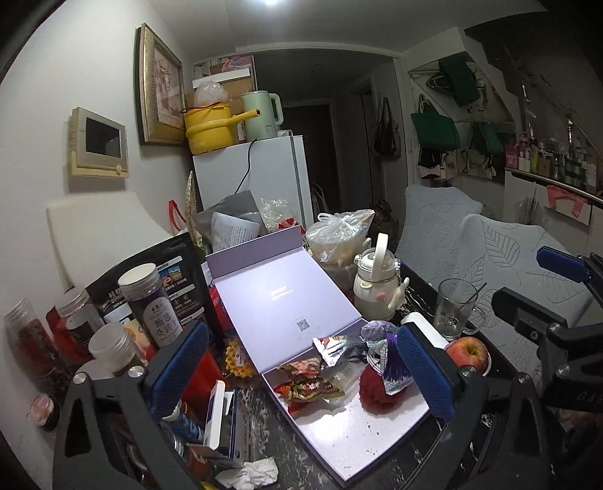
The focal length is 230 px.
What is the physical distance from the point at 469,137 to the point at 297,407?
2.685 meters

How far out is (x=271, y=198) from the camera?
1.047 metres

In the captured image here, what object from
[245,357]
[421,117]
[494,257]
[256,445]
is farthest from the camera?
[421,117]

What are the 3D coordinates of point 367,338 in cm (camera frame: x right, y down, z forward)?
(11.1, 13.8, 35.6)

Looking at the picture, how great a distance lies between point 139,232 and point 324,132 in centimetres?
373.1

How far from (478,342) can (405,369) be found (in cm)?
14.5

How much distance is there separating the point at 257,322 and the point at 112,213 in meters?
0.426

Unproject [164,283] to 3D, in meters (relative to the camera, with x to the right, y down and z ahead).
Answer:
(-0.233, 0.049, 0.348)

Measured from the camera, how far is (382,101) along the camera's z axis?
1.891 meters

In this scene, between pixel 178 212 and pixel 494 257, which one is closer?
pixel 494 257

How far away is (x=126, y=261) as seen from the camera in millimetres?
302

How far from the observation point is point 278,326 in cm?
40.4

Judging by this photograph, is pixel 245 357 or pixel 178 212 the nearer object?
pixel 245 357

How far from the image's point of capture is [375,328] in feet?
1.129

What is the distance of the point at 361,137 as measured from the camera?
2.915m

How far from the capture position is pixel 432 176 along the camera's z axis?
5.472 ft

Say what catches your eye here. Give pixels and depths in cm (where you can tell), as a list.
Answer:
- red fuzzy ball (372, 388): 29.4 cm
- glass (452, 309)
- open purple box (361, 437): 25.6 cm

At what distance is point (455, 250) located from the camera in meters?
0.709
